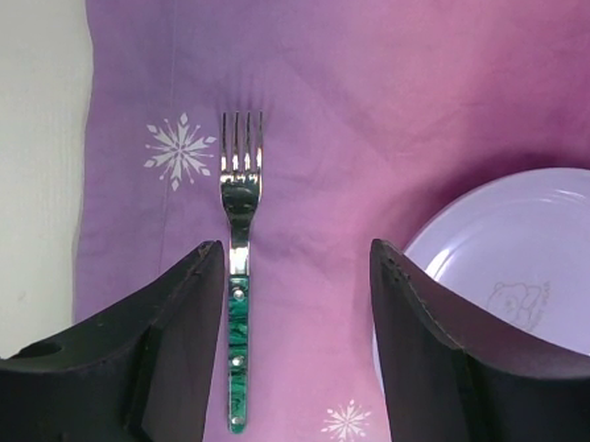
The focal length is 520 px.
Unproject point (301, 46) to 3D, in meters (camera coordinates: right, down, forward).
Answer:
(0.004, -0.096, 0.279)

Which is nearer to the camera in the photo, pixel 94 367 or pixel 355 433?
pixel 94 367

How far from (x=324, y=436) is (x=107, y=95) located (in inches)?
10.27

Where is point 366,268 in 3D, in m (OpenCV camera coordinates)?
(0.044, 0.029, 0.318)

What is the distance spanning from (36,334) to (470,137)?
289 millimetres

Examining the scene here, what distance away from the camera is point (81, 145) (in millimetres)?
287

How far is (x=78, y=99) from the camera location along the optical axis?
27.9cm

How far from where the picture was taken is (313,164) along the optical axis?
0.979ft

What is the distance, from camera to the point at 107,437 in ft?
0.21

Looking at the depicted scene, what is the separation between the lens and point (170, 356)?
0.305 feet

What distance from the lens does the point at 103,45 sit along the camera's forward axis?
10.66 inches

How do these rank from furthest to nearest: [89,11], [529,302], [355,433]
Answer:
1. [355,433]
2. [529,302]
3. [89,11]

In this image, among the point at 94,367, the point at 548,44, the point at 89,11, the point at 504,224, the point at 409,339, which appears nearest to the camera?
the point at 94,367

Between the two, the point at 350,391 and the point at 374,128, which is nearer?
the point at 374,128

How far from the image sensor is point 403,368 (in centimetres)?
10.7

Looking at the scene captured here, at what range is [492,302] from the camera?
0.33 meters

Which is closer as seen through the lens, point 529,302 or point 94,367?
point 94,367

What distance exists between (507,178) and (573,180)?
39 millimetres

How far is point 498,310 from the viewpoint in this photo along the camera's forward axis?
0.34 metres

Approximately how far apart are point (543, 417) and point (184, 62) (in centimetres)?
26.3

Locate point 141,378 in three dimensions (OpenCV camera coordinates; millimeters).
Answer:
(-23, 23, 77)

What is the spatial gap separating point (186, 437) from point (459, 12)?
0.860ft

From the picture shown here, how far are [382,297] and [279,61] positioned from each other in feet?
0.61
